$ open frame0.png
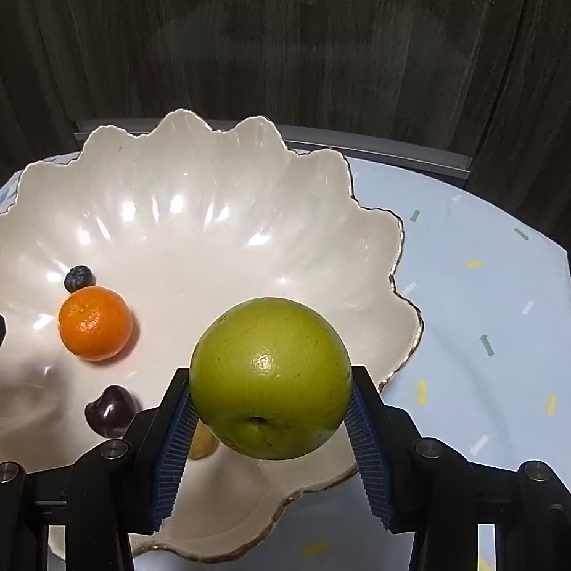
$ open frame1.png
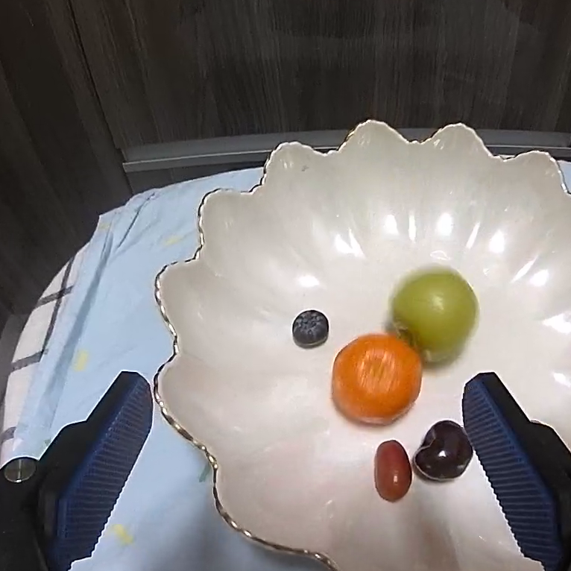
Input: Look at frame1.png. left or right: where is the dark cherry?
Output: right
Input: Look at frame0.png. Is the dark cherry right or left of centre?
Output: left
